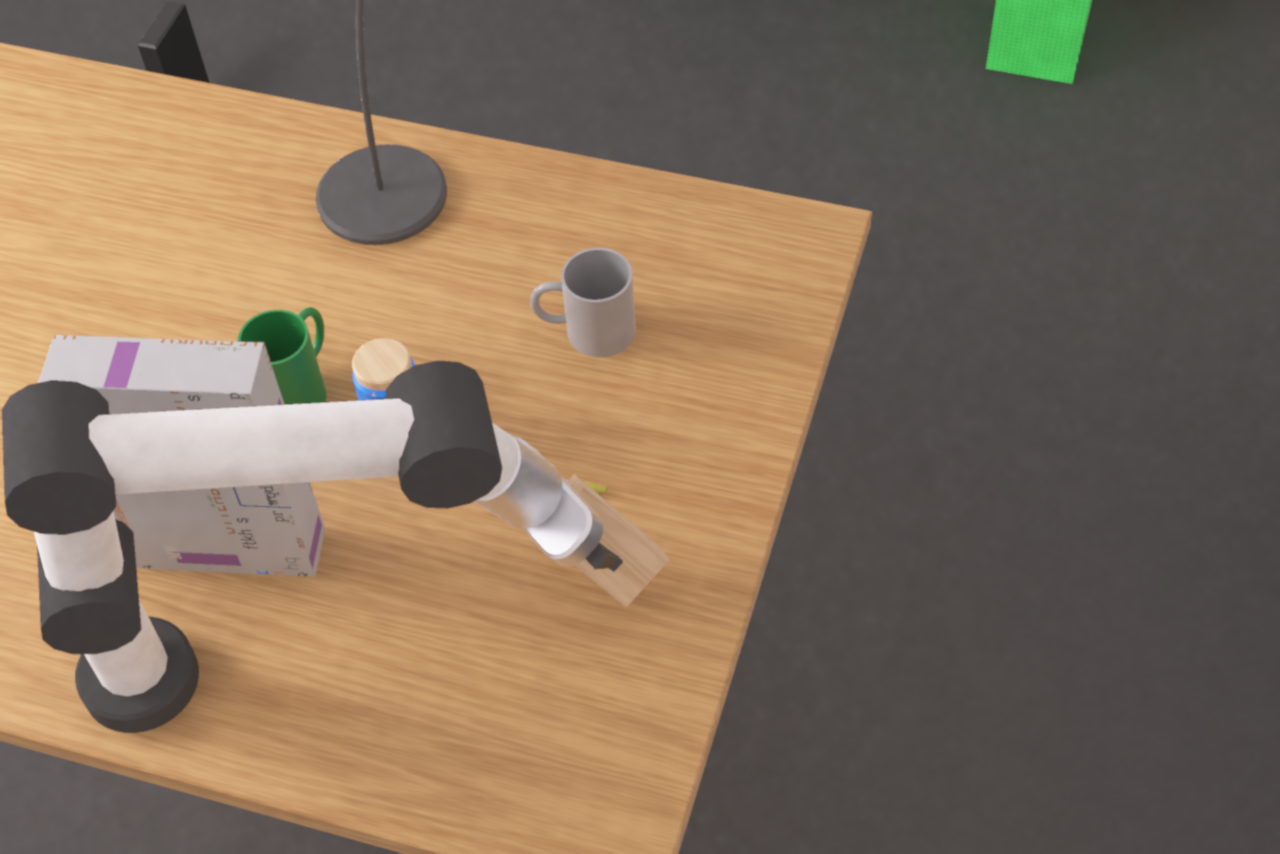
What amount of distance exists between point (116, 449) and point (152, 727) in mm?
396

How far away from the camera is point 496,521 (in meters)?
1.903

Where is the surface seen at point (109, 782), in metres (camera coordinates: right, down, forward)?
(-0.770, 0.516, 2.671)

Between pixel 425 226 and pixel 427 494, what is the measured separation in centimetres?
65.0

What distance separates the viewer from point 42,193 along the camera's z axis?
220.4cm

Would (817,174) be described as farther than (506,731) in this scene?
Yes

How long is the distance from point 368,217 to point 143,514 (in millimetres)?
500

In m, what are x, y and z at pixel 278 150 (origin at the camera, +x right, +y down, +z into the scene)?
(-0.438, -0.335, 2.230)

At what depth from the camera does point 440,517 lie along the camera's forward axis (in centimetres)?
190.9

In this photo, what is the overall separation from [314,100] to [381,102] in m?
0.129

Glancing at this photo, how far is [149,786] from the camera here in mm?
2664

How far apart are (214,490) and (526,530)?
1.021 ft

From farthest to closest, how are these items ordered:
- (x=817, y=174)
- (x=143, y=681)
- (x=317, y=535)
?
(x=817, y=174) → (x=317, y=535) → (x=143, y=681)

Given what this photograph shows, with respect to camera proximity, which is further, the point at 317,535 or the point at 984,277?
the point at 984,277

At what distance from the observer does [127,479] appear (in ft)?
4.904

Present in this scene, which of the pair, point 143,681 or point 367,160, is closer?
point 143,681

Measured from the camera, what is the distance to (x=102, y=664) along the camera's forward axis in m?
1.713

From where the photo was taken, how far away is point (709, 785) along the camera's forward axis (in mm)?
2630

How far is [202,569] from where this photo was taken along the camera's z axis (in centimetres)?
187.7

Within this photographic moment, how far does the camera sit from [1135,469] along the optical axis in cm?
291.8

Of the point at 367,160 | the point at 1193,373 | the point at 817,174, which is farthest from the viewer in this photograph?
the point at 817,174

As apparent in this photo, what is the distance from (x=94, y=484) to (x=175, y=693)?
14.18 inches

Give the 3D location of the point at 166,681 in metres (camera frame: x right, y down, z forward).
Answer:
(-0.455, 0.245, 1.769)
